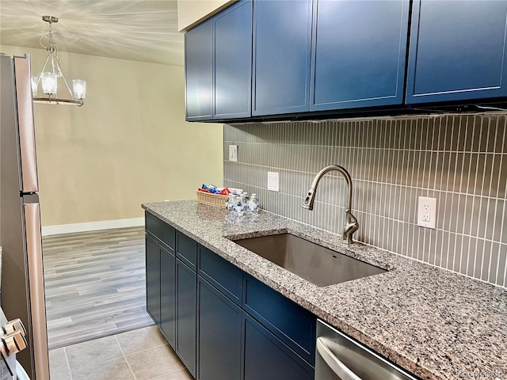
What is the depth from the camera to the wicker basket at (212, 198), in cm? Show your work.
Edge pixels: (196, 193), (228, 200)
Actual span across the view: about 23.8 cm
Apparent span = sqrt((228 - 196)^2 + (200 - 193)^2) = 33 px
Focal length: about 370 px
Distance from the camera = focal length * actual span / apparent span = 370 * 23.8 / 33 = 266.8 cm
